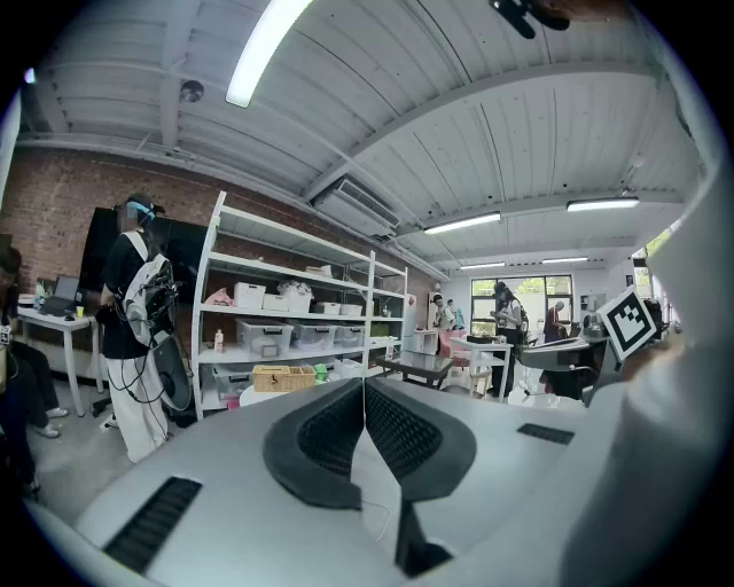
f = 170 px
The wicker basket at 283,377 is at a depth of 0.73 m.
The point at 429,158 is at a depth of 1.60 m.
The point at 435,228 is at a depth of 2.51 m.
The point at 252,217 is at a depth of 1.33 m.
The point at 463,204 is at a depth of 2.31 m.
